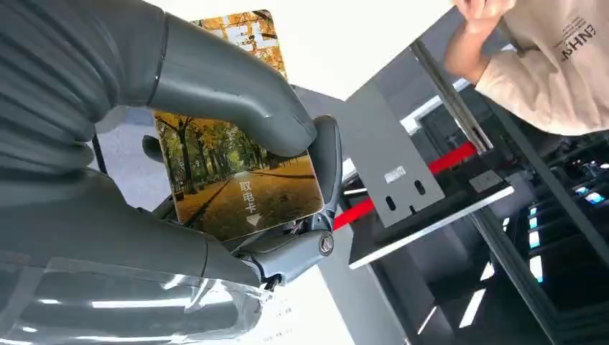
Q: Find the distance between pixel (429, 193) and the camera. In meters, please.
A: 0.936 m from the camera.
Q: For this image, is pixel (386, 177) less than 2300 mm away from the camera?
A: Yes
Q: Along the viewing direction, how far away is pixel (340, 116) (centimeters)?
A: Close to 114.6 cm.
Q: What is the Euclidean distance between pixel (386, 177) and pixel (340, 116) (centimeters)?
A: ~29.3 cm
